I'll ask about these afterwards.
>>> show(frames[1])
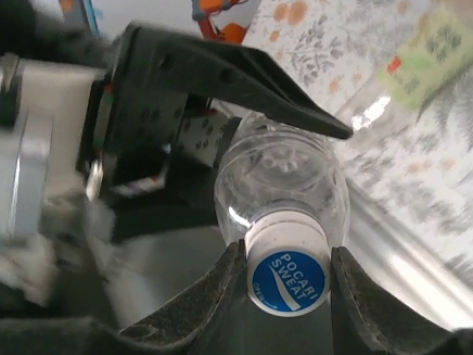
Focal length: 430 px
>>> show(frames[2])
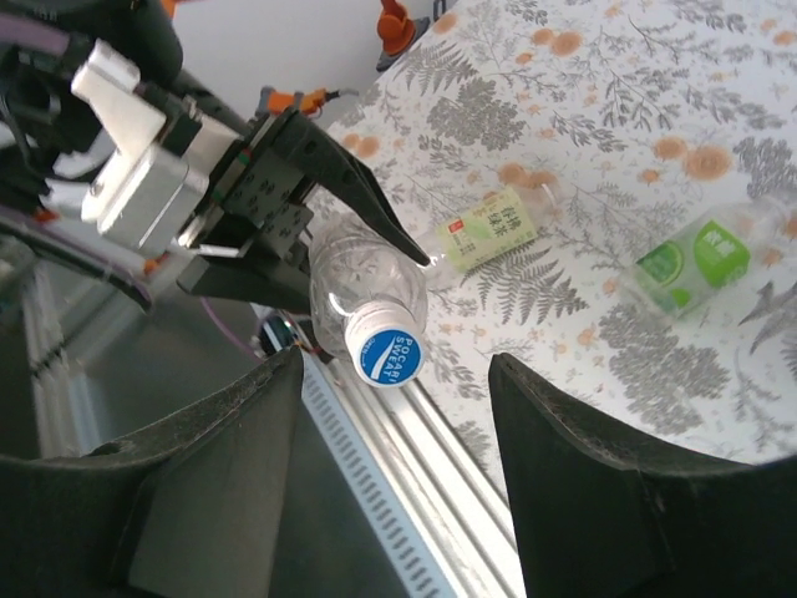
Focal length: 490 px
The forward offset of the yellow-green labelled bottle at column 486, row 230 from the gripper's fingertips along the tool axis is 31.7 centimetres.
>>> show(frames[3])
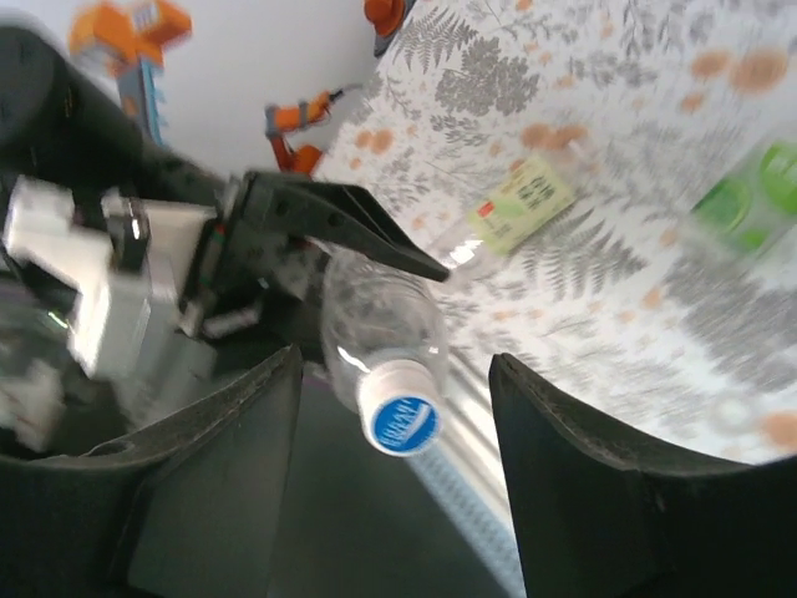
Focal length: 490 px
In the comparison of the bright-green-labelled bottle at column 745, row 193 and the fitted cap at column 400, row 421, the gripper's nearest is the fitted cap.
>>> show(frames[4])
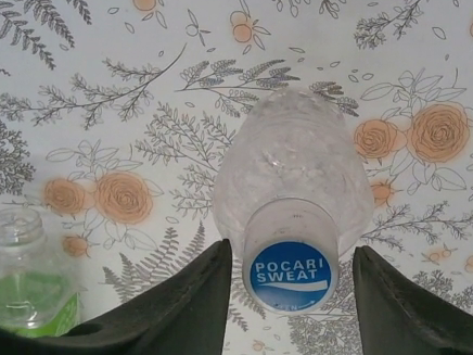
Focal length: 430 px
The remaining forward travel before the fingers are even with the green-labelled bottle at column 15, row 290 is 5.1 centimetres.
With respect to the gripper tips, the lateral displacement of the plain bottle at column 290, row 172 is 0.1 centimetres left.
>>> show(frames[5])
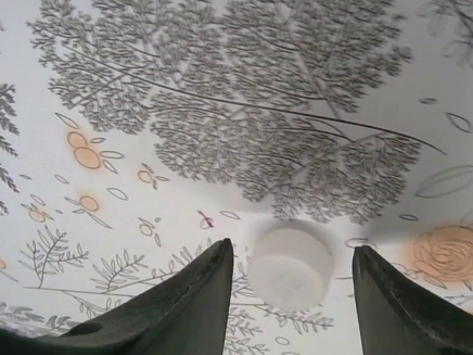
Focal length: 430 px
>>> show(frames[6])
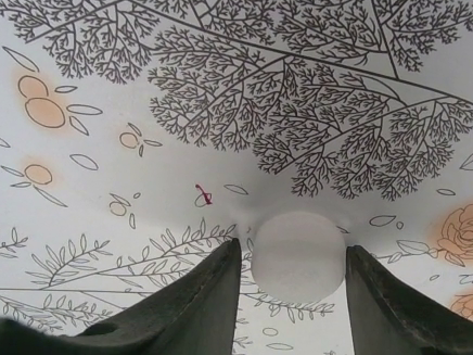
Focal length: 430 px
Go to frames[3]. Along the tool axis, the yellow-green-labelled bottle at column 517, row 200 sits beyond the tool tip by 30.9 centimetres.
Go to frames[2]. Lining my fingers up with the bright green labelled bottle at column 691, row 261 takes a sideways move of 25.1 centimetres right.
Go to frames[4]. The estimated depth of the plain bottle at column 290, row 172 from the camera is 15.3 centimetres.
